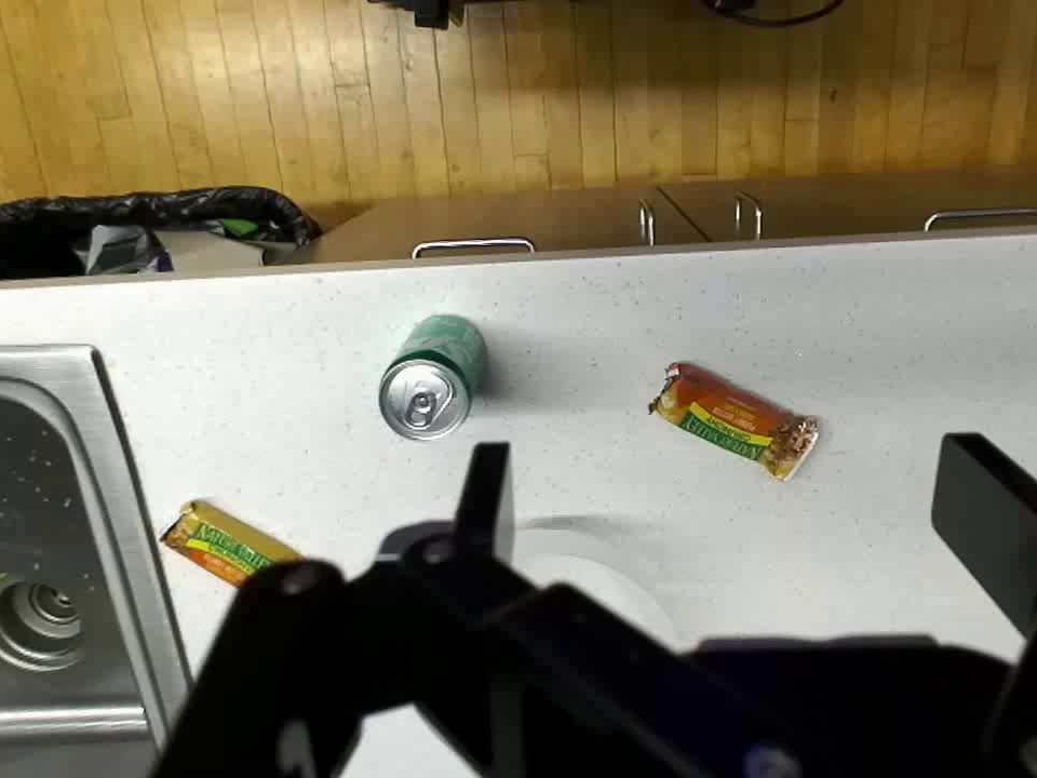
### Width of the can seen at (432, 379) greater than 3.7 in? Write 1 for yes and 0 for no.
0

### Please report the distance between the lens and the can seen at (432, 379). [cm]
47.9 cm or so.

